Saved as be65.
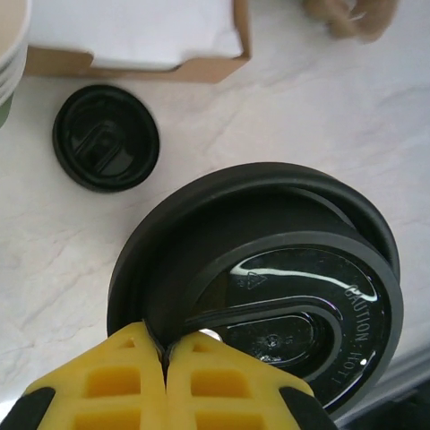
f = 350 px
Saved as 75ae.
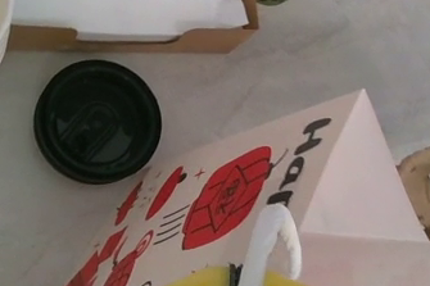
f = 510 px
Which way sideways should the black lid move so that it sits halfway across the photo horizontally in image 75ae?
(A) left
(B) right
B
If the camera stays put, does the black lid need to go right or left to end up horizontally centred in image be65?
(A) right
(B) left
A
